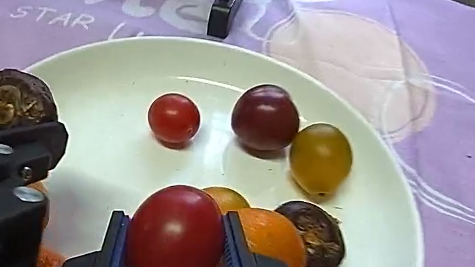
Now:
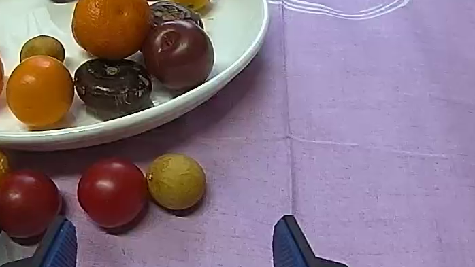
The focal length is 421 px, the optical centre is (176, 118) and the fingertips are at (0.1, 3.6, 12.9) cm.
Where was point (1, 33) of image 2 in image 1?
[71, 153]
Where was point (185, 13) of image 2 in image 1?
[326, 221]
